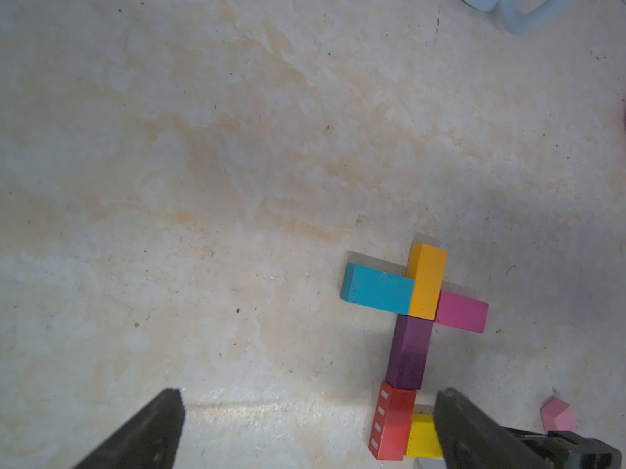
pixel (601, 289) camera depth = 34.4 cm
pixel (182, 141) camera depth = 18.1 cm
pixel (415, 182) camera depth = 24.8 cm
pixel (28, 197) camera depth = 15.0 cm
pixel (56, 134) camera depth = 15.6 cm
